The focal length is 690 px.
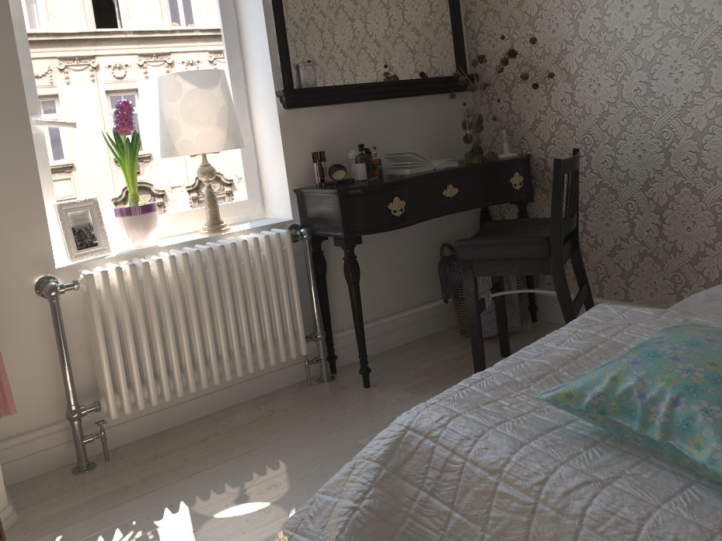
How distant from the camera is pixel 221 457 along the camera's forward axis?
2414 mm

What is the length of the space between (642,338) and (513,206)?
2015 mm

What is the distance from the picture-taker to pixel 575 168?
96.3 inches

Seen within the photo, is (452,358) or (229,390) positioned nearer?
(229,390)

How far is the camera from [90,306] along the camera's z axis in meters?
2.39

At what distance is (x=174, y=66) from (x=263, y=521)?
1.84m

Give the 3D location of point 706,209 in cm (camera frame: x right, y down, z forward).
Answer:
(131, -23, 258)

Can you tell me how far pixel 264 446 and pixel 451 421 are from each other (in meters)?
1.32

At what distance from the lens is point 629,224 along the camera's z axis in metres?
2.87

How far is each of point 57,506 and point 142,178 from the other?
1248mm

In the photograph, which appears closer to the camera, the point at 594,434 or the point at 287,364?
the point at 594,434

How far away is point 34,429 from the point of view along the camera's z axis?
245 centimetres

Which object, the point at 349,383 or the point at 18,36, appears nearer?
the point at 18,36

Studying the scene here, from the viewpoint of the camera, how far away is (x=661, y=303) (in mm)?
2842

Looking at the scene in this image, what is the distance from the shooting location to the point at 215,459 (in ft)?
7.88

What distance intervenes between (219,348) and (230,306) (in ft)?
0.55

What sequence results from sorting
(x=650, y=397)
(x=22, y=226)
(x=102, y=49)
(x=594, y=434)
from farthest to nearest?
(x=102, y=49)
(x=22, y=226)
(x=594, y=434)
(x=650, y=397)

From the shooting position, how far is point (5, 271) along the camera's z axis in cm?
234

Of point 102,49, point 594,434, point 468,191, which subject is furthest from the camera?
point 468,191

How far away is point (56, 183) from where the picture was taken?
2.63 metres

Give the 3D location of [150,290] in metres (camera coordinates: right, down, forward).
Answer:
(-0.74, 0.07, 2.46)

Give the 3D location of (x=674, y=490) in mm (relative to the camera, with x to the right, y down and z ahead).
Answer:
(428, 298, 965)

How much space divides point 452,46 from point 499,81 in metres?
0.30
